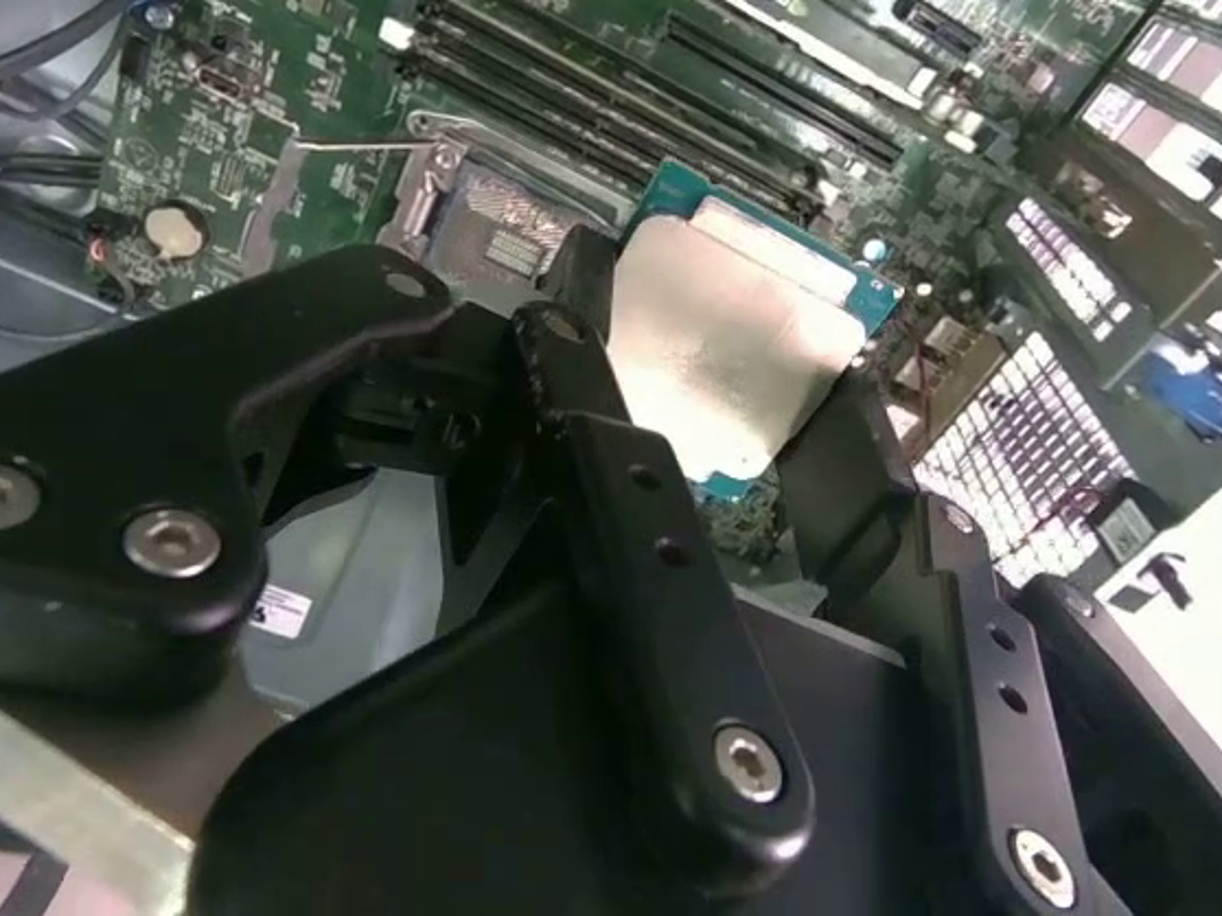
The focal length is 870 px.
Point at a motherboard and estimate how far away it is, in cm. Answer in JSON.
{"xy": [846, 40], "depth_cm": 21.3}
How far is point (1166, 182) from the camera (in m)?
0.23
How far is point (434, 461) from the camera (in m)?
0.11
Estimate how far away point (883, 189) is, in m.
0.30
